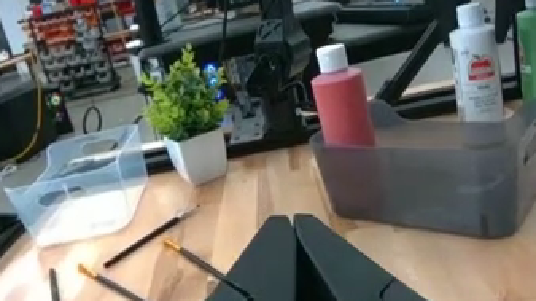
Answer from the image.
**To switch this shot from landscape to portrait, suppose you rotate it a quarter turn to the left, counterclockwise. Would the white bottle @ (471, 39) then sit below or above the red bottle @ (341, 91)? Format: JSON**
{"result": "above"}

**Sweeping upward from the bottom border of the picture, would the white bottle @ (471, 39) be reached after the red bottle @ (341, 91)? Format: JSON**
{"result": "yes"}

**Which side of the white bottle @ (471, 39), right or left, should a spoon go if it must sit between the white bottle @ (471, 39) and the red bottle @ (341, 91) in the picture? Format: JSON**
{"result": "left"}

